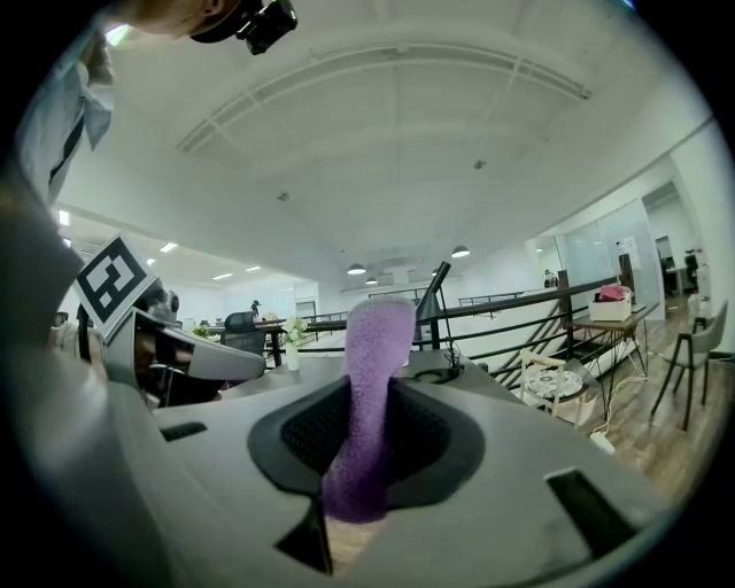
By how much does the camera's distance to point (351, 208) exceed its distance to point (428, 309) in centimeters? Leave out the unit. 283
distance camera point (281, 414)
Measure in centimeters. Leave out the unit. 5
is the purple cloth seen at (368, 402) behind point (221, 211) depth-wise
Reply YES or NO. NO
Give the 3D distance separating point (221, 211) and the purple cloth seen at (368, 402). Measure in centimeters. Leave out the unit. 323
